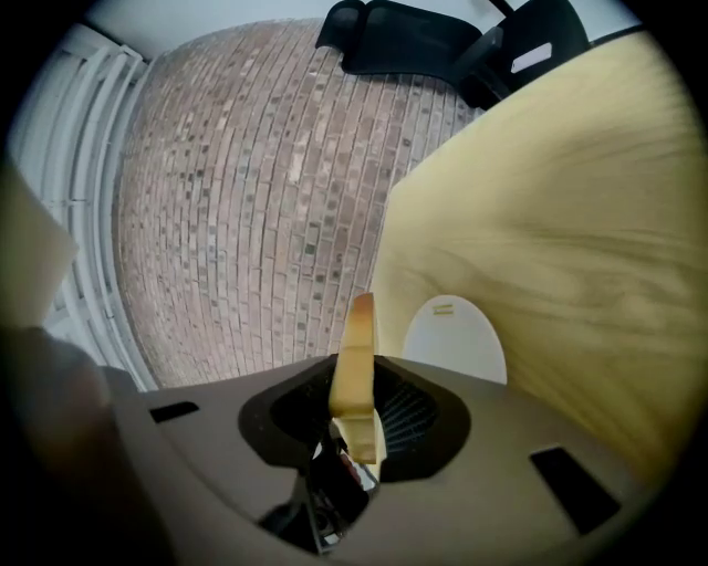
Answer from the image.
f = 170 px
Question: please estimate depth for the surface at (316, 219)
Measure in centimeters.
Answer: Approximately 67.0 cm.

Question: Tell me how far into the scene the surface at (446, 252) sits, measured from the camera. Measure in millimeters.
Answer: Approximately 189 mm.

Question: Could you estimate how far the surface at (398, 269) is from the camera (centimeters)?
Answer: Approximately 33.7 cm.

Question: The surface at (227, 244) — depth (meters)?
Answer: Approximately 0.658 m.

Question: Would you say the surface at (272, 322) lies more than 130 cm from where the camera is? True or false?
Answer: False.

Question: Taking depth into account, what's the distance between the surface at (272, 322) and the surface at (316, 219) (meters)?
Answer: Approximately 0.558 m.

